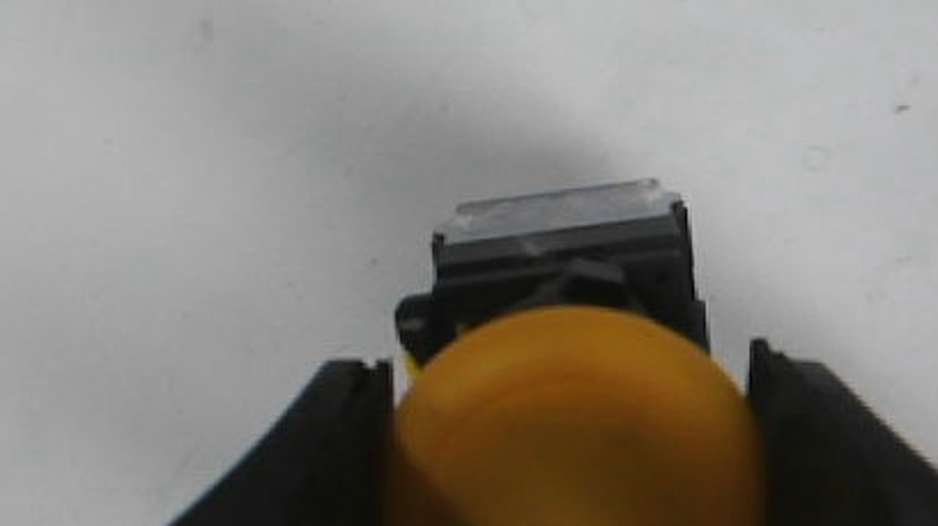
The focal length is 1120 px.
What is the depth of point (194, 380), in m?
0.228
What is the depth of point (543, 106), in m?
0.229
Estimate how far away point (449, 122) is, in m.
0.227
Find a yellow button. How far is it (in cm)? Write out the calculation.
Pixel: (575, 458)
Opposite edges: (385, 496), (762, 496)
Apparent span = 762 − 385 = 377 px
Real span ≈ 3.7 cm
Depth = focal length × real span ÷ apparent span = 1120 × 3.7 ÷ 377 = 11.0 cm
